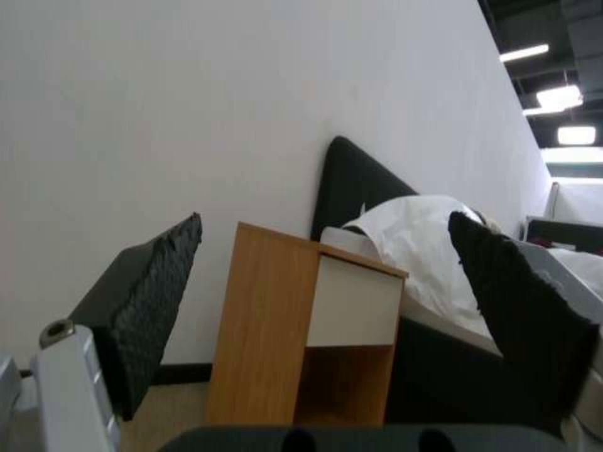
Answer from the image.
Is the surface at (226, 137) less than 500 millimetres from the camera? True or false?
False
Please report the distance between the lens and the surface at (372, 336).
791 millimetres from the camera.
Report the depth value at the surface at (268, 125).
I'd estimate 1130 millimetres.
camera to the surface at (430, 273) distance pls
Roughly 898 millimetres from the viewpoint.
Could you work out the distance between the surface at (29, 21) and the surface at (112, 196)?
It comes to 326 millimetres.
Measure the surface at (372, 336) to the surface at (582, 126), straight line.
It comes to 6590 millimetres.
